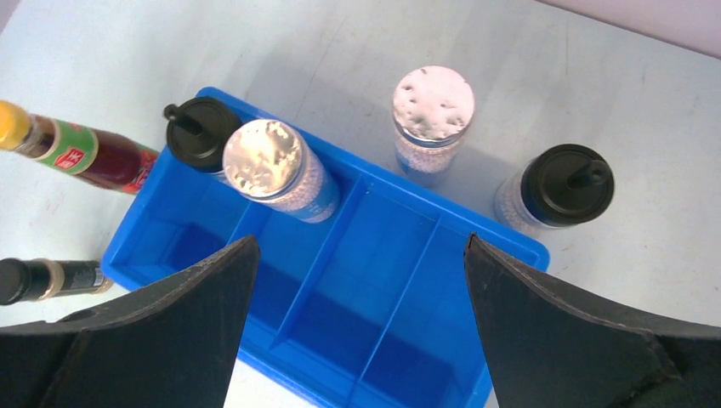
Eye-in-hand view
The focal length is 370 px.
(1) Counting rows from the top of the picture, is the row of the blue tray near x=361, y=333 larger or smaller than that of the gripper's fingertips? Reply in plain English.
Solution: The row number is larger for the blue tray near x=361, y=333.
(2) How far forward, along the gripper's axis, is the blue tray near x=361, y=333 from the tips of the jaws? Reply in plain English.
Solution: Measured along the approach axis, the fingertips are short of the blue tray by 5.0 centimetres.
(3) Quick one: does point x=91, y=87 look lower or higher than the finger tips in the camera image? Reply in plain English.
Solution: Point x=91, y=87 is higher in the camera image.
